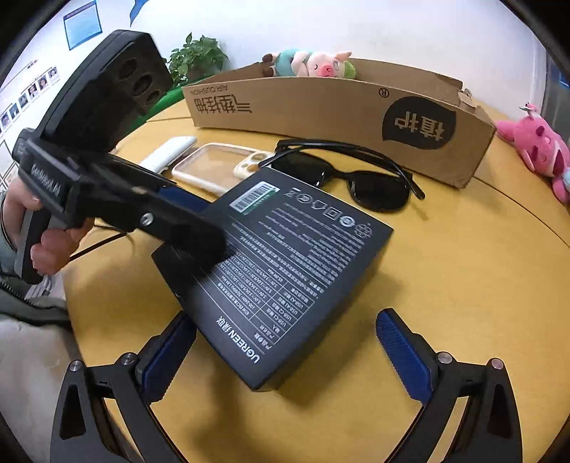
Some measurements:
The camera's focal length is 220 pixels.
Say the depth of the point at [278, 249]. 4.0 in
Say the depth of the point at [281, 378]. 3.6 in
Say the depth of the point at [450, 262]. 5.2 in
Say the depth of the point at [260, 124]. 10.4 in
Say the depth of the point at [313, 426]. 3.5 in
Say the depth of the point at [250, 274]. 3.9 in
